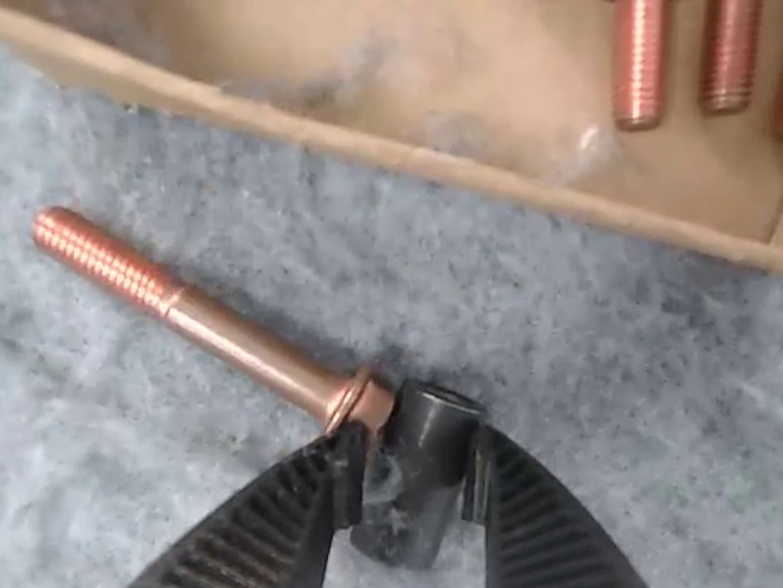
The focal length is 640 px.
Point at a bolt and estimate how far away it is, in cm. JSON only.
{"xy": [200, 314], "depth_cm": 12.0}
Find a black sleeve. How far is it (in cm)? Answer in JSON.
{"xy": [421, 478], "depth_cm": 11.9}
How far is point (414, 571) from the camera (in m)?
0.14
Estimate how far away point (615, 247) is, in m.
0.13
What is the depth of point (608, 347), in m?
0.13
